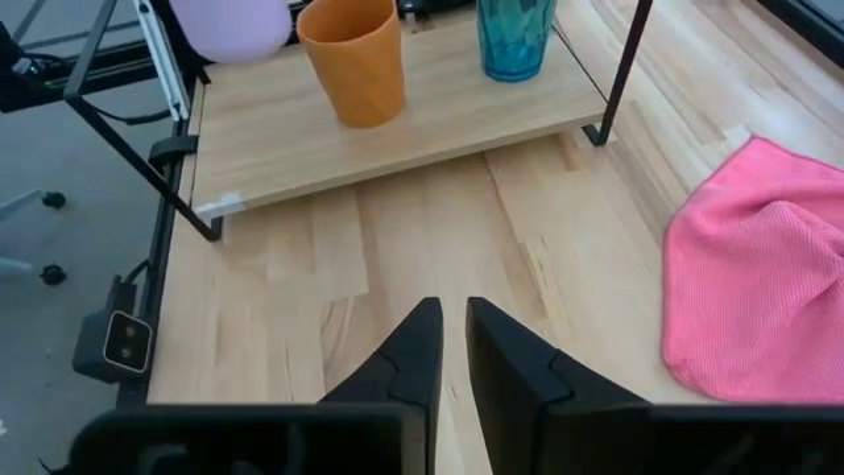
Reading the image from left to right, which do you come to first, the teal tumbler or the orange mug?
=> the orange mug
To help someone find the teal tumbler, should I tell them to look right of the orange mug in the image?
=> yes
